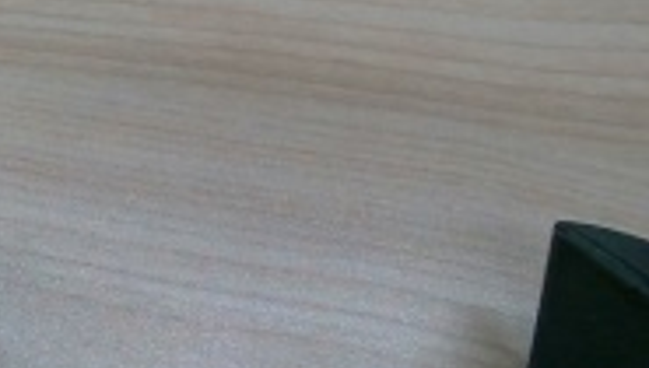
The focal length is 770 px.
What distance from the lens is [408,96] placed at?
0.132m

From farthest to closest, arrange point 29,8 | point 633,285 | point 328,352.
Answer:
point 29,8 > point 328,352 > point 633,285

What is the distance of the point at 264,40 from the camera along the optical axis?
0.133 m

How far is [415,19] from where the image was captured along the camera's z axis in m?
0.141

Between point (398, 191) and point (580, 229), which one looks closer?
point (580, 229)

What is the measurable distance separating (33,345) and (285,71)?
0.200ft

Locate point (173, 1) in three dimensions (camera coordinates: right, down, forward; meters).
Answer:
(-0.027, -0.032, 0.133)

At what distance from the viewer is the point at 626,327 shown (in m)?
0.082

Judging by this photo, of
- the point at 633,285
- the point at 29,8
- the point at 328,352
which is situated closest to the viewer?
the point at 633,285

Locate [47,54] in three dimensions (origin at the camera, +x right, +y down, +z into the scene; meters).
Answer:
(-0.046, -0.022, 0.123)

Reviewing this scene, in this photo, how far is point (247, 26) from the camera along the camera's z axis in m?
0.133

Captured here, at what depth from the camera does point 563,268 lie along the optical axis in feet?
0.296

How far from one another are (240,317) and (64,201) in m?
0.032

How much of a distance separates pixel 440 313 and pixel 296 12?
0.191 feet

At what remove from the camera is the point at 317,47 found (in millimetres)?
134

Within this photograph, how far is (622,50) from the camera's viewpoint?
144 millimetres

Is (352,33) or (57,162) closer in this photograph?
(57,162)

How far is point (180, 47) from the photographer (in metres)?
0.129

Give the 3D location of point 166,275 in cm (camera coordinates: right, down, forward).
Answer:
(-2.3, 1.3, 10.7)

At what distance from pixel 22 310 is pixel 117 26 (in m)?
0.054
